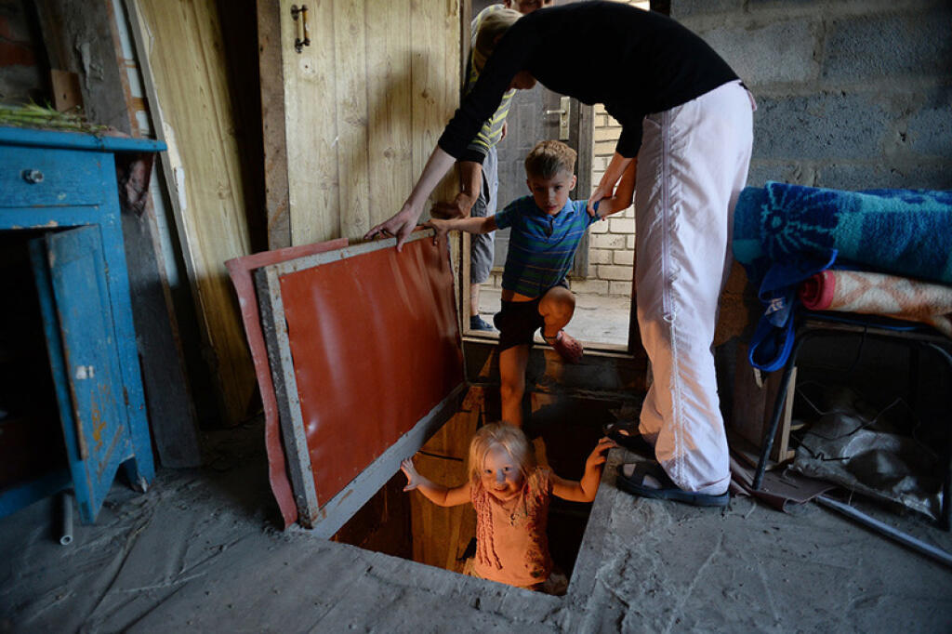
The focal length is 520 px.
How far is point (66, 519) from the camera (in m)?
1.646
